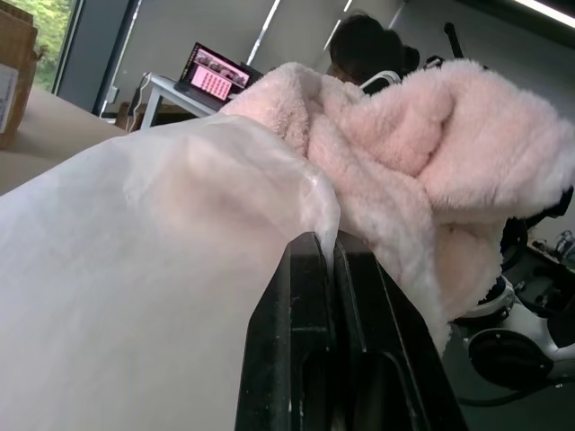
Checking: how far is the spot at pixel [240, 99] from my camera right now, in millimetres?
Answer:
About 132 millimetres.
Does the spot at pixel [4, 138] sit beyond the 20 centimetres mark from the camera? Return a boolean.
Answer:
True
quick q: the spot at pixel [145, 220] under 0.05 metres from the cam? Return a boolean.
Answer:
False
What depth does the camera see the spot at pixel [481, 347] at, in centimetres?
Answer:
Estimated at 33.8 centimetres.
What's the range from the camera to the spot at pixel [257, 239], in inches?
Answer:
4.2 inches.
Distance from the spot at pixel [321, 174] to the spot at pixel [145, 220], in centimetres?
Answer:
Around 5.5 centimetres.
